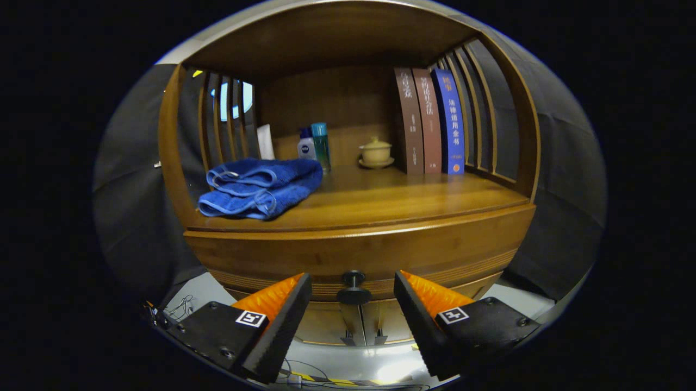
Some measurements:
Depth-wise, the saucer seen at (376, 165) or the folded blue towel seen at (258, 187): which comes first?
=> The folded blue towel
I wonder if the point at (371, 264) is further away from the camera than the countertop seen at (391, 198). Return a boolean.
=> False
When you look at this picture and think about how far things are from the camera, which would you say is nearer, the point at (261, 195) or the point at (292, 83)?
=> The point at (261, 195)
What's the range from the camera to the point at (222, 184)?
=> Around 24.1 centimetres
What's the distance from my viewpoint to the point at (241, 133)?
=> Around 36.0 centimetres
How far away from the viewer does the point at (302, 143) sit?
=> Around 43.7 centimetres
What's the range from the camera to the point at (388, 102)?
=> Around 41.8 centimetres
